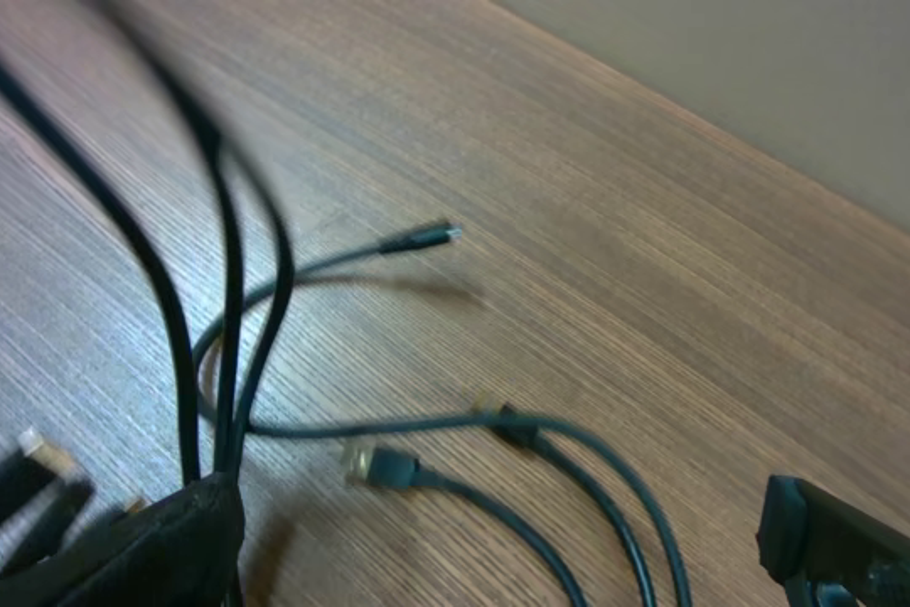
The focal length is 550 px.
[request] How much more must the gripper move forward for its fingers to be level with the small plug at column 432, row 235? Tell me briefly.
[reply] 22.6 centimetres along the approach axis.
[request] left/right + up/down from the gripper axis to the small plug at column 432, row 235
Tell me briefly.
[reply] Shift 4.6 centimetres to the left and 2.3 centimetres down.
